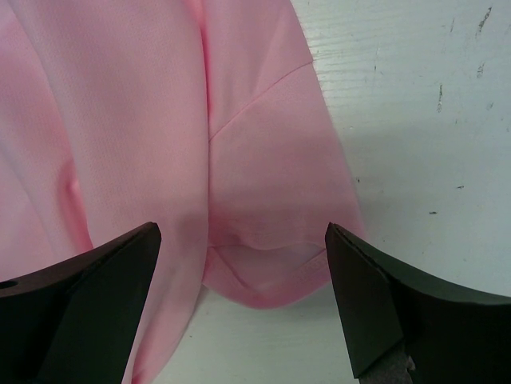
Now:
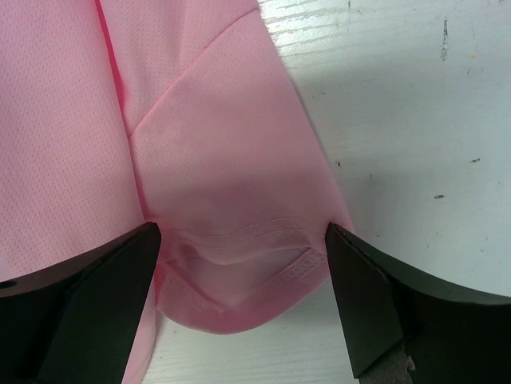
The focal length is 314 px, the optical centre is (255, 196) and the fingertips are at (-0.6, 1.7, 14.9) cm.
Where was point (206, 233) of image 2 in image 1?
[249, 223]
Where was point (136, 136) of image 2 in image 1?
[214, 141]
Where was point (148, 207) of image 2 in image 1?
[213, 197]
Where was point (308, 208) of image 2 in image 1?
[330, 211]
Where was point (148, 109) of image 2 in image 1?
[227, 122]
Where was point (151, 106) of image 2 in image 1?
[229, 120]
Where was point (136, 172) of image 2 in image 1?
[209, 169]
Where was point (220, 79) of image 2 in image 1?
[280, 108]
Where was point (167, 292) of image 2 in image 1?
[213, 270]
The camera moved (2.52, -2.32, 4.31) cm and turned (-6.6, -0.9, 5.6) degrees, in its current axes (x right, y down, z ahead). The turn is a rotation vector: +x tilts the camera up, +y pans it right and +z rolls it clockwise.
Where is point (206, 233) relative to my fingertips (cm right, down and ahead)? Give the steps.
Match in image 1: (249, 223)
Lens distortion: small
Corrected for the turn = (249, 223) rotated by (6.6, 0.9, -5.6) degrees = (255, 187)
Disparity in x = 255 - 206 = 49 px
Pixels from centre = 255 - 255 = 0 px
Depth = (focal length * move right - pixels from centre * move ahead) / disparity = (314 * 2.52 - 0 * 4.31) / 49 = (791.28 - 0) / 49 = 791.28 / 49 = 16.1 cm
Right of the camera = (x - centre x) * depth / focal length = (206 - 255) * 16.1 / 314 = -2.5 cm
Down from the camera = (y - centre y) * depth / focal length = (233 - 196) * 16.1 / 314 = 1.9 cm
From the fingertips = (right, down, depth) - fingertips = (-2.5, 1.9, 16.1) - (-0.6, 1.7, 14.9) = (-1.9, 0.2, 1.2) cm
Between the fingers? maybe
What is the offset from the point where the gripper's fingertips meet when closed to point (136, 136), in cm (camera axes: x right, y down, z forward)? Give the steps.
Match in image 1: (214, 141)
Lens distortion: small
Corrected for the turn = (214, 141) rotated by (6.6, 0.9, -5.6) degrees = (211, 107)
Disparity in x = 211 - 136 = 75 px
Pixels from centre = 211 - 255 = -44 px
Depth = (focal length * move right - pixels from centre * move ahead) / disparity = (314 * 2.52 - (-44) * 4.31) / 75 = (791.28 - (-189.64)) / 75 = 980.92 / 75 = 13.1 cm
Right of the camera = (x - centre x) * depth / focal length = (136 - 255) * 13.1 / 314 = -5.0 cm
Down from the camera = (y - centre y) * depth / focal length = (136 - 196) * 13.1 / 314 = -2.5 cm
From the fingertips = (right, down, depth) - fingertips = (-5.0, -2.5, 13.1) - (-0.6, 1.7, 14.9) = (-4.4, -4.2, -1.8) cm
Between the fingers? no
